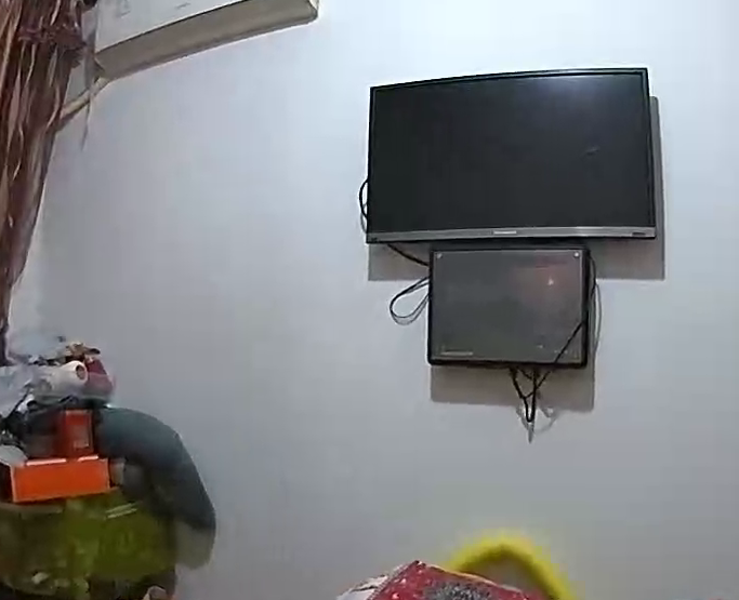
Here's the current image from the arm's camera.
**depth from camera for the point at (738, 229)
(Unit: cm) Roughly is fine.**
about 144 centimetres

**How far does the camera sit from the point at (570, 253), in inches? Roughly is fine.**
about 60 inches

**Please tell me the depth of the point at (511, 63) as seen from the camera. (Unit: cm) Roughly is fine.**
about 170 centimetres

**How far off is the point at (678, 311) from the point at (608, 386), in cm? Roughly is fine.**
about 25 centimetres

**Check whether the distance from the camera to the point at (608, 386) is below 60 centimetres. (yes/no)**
no

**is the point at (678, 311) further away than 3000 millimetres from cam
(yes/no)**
no

